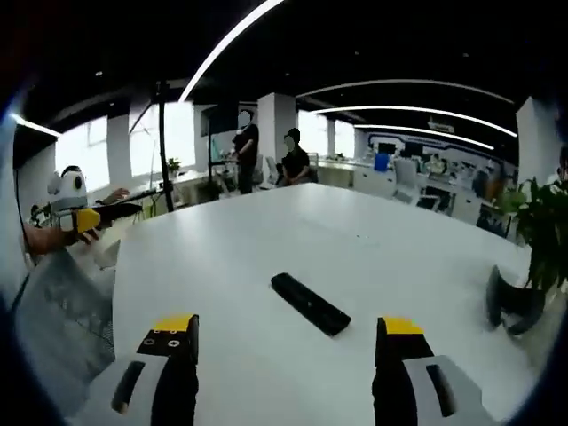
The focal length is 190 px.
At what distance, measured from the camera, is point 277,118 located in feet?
11.06

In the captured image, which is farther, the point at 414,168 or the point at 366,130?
the point at 366,130

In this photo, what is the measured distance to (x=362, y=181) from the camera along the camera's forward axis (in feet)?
8.26

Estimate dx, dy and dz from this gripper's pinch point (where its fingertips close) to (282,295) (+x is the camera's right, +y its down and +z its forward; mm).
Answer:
(-15, 56, 159)

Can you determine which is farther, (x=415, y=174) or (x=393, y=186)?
(x=393, y=186)

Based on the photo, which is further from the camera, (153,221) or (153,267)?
(153,221)

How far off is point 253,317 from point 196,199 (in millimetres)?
2601

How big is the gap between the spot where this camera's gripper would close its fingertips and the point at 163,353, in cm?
9.7

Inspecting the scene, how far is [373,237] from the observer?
1.579 feet

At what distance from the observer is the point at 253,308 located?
0.866 feet

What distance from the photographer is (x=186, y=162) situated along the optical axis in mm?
3502

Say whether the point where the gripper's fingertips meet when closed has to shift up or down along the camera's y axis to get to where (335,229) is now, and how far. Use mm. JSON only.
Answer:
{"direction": "up", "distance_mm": 47}

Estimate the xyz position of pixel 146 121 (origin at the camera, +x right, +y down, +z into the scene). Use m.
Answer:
(-2.843, -2.176, 2.615)

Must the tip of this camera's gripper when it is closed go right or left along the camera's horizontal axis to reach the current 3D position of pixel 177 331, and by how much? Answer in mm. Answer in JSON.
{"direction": "left", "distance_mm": 68}

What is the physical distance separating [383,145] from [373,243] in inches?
209.02

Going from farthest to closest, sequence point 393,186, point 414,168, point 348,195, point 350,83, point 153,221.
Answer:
point 350,83 → point 393,186 → point 414,168 → point 348,195 → point 153,221

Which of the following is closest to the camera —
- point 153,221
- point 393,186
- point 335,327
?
point 335,327

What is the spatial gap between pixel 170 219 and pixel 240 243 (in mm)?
388

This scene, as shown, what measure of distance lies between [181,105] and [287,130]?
2.45 meters

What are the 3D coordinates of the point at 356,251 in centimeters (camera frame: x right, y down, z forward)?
(16.6, 5.8, 41.4)

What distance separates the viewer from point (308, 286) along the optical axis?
312mm

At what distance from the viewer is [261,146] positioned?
3766 millimetres

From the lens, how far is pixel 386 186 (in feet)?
7.12

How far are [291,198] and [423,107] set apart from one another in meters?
4.62

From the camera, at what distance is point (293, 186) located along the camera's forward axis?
1.15 meters

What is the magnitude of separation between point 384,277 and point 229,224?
0.46 meters

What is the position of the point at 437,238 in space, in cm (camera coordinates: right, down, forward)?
(49.3, 3.7, 45.6)
